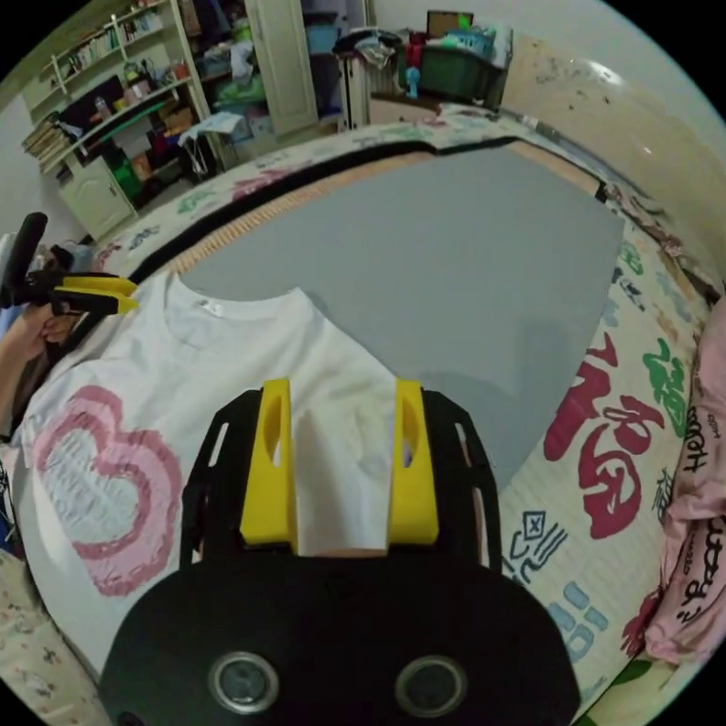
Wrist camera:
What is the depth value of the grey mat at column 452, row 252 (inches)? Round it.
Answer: Close to 18 in.
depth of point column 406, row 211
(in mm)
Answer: Roughly 534 mm from the viewpoint.
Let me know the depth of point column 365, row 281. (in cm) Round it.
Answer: Its depth is about 41 cm.
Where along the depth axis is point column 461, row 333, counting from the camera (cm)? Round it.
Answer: Close to 37 cm.
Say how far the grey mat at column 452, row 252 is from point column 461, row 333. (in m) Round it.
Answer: Estimated: 0.20 m.
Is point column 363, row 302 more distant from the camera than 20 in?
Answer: no
